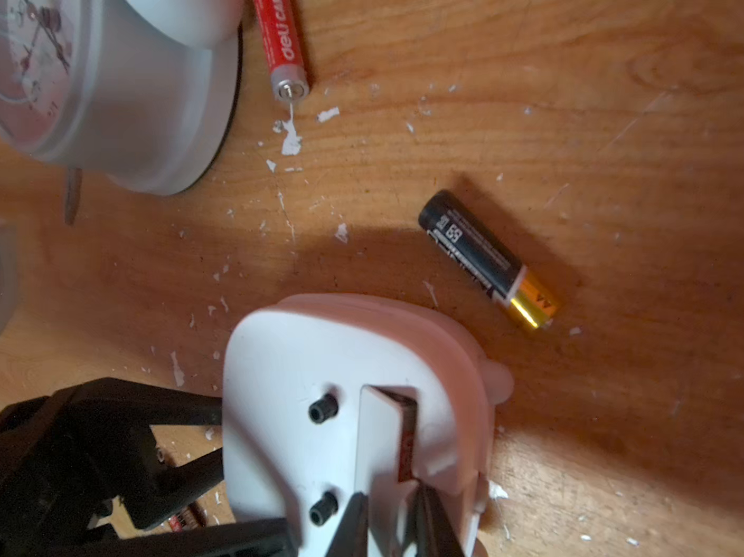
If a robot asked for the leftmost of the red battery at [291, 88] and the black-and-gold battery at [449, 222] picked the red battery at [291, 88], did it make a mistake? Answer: no
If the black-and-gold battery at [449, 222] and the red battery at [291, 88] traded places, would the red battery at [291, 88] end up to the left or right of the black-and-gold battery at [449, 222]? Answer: right
